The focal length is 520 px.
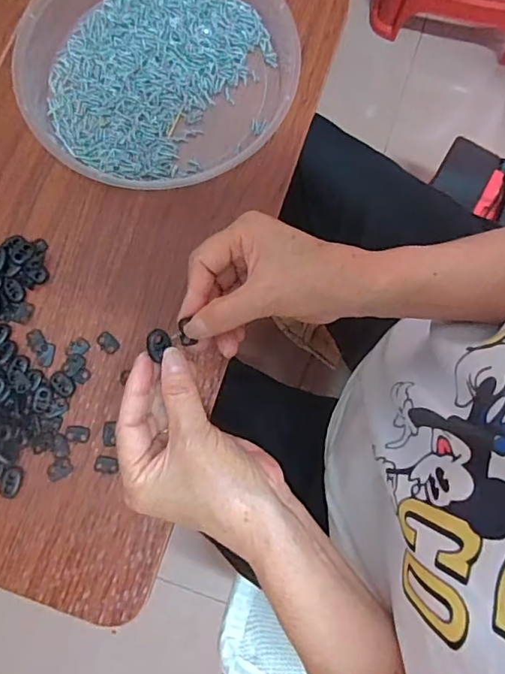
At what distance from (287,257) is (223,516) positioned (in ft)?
0.499

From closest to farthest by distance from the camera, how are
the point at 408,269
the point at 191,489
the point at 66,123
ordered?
1. the point at 191,489
2. the point at 408,269
3. the point at 66,123

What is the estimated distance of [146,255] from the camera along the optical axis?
42.6cm

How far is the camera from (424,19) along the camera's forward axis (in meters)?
1.022

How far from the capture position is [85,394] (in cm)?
40.7

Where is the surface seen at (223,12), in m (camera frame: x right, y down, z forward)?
(-0.028, -0.301, 0.448)

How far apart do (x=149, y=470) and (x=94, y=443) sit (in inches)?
4.44

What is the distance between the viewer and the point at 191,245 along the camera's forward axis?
432mm

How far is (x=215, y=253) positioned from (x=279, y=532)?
0.545ft

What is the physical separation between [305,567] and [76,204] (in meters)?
0.327

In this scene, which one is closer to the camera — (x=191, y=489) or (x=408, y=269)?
(x=191, y=489)

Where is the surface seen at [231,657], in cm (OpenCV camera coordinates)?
(-2.2, 31.9, 55.6)

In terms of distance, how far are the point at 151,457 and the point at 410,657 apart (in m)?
0.176

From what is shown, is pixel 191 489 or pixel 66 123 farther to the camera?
pixel 66 123

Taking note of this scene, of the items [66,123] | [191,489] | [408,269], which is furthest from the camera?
[66,123]

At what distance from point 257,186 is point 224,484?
0.841ft

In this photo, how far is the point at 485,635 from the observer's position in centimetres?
22.7

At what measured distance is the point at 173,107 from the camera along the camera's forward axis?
0.438m

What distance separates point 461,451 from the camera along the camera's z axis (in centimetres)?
28.5

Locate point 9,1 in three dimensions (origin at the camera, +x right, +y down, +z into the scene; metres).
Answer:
(-0.229, -0.318, 0.460)

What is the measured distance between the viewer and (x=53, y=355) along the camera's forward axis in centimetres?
41.2

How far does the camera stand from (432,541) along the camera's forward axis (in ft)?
0.872
